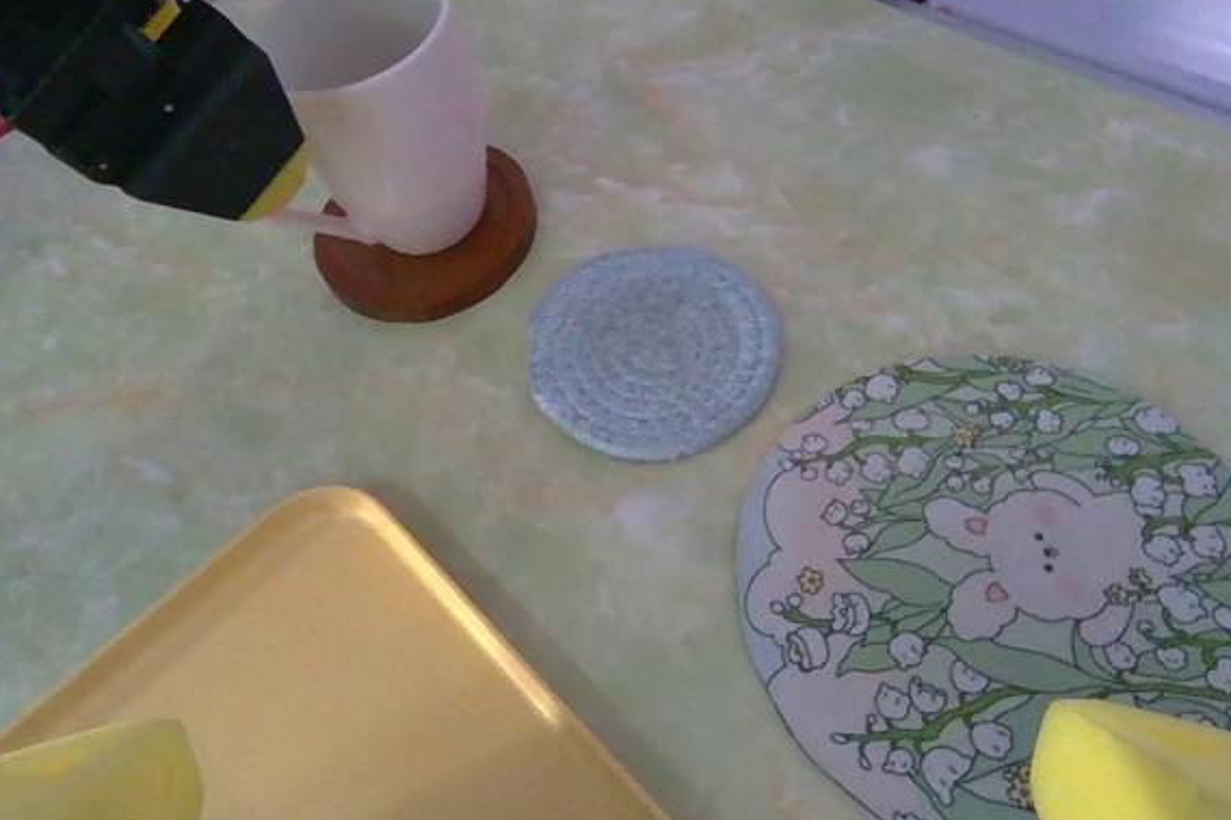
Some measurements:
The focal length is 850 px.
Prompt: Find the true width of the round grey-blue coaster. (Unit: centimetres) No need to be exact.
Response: Close to 10 cm.

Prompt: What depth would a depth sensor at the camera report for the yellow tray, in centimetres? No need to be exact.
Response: That's 29 cm.

